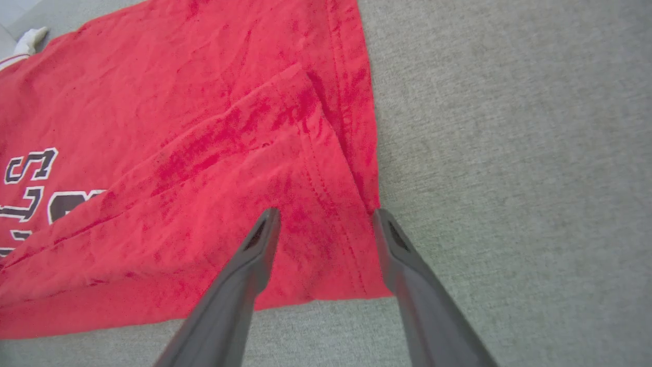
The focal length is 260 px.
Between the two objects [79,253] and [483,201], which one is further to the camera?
[79,253]

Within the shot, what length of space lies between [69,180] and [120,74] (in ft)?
0.263

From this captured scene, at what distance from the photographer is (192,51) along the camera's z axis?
156 millimetres

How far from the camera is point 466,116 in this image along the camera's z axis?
0.118 metres

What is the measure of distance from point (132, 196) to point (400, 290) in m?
0.156

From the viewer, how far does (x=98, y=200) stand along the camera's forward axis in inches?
5.96

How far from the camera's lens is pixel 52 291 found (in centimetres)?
15.8

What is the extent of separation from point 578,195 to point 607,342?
0.061m

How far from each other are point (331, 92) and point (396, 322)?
0.116 meters

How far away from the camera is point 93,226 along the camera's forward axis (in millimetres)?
156

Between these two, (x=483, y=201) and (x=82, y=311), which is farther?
(x=82, y=311)

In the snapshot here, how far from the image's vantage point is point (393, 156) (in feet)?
0.405

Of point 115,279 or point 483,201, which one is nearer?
point 483,201

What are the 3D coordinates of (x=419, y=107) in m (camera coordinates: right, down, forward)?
(0.045, -0.037, 0.123)

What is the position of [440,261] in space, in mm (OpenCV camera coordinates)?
(52, 35, 115)

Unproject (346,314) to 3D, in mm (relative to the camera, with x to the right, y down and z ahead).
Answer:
(10, 63, 124)

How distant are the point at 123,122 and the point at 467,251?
0.681 ft

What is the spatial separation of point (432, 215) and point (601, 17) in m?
0.123

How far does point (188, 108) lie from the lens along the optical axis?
14.8 centimetres

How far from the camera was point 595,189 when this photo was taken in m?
0.103

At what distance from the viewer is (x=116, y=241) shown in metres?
0.147
